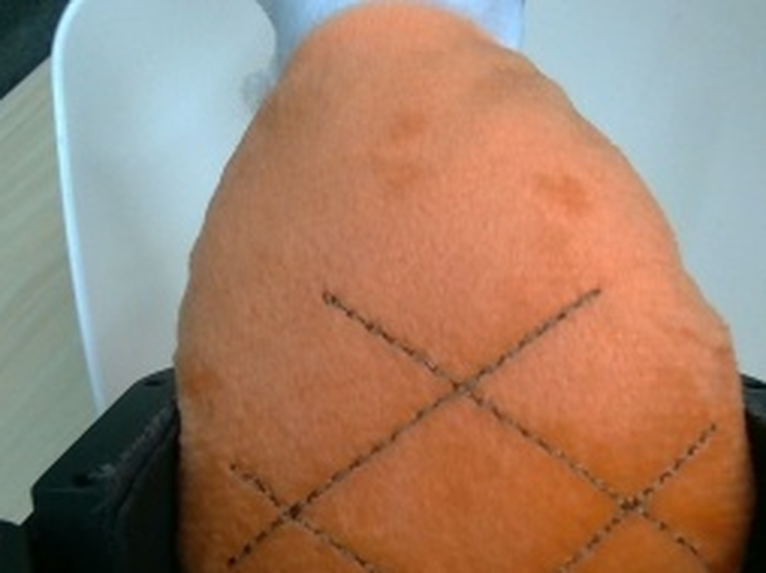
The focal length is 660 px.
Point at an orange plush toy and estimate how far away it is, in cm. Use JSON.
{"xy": [468, 459], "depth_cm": 6.4}
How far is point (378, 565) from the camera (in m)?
0.064
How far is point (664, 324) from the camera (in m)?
0.067
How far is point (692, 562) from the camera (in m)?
0.068
